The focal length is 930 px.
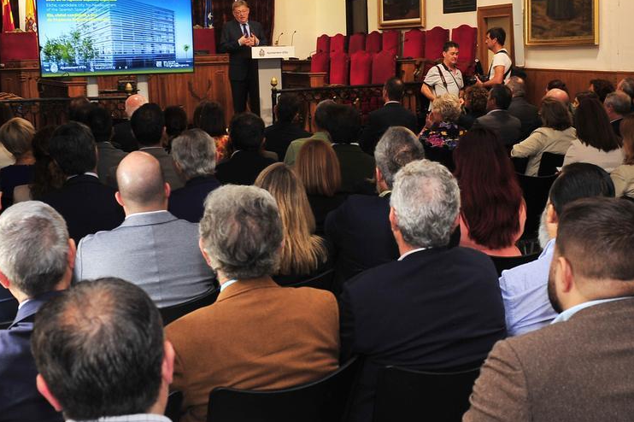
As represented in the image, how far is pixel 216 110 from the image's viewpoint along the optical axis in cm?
648

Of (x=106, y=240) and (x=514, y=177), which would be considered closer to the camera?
(x=106, y=240)

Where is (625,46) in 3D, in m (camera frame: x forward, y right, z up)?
(10.25, 3.40, 1.81)

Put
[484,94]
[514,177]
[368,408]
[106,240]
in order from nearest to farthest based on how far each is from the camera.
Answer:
[368,408] → [106,240] → [514,177] → [484,94]

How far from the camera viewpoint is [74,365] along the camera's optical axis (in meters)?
1.62

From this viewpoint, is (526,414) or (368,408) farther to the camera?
(368,408)

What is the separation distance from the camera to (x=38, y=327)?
66.9 inches

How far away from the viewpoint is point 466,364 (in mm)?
2705

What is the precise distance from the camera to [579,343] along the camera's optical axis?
1.81m

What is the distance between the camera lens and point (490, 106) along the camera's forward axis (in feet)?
26.2

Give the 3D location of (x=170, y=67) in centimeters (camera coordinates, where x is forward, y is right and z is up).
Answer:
(1204, -189, 185)

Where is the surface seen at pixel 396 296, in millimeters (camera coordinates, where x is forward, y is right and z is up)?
(2673, 228, -248)

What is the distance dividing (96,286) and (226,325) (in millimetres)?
763

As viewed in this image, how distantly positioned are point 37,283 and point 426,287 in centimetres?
113

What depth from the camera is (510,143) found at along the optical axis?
283 inches

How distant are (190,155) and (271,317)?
242 cm

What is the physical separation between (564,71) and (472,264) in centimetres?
908

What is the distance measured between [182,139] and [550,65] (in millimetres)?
7841

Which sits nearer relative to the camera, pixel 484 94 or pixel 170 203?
pixel 170 203

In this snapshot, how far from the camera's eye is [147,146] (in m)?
6.27

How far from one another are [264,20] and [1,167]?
11.7 metres

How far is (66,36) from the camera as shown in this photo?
11295 millimetres

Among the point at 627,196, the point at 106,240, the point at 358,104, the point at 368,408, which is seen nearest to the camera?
the point at 368,408
